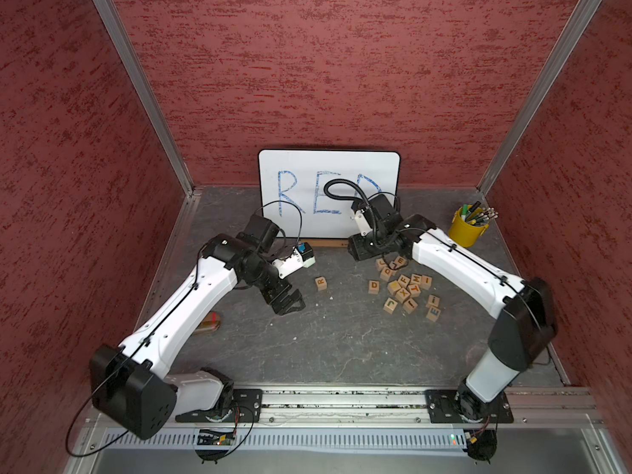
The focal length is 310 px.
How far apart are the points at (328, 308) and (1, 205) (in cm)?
75.0
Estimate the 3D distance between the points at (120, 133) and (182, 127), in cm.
23.6
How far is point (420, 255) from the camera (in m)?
0.58
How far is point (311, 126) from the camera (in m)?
1.04
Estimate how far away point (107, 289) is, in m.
0.81
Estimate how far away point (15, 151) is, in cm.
56.1
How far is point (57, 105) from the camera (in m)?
0.65
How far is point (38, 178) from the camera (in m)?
0.61
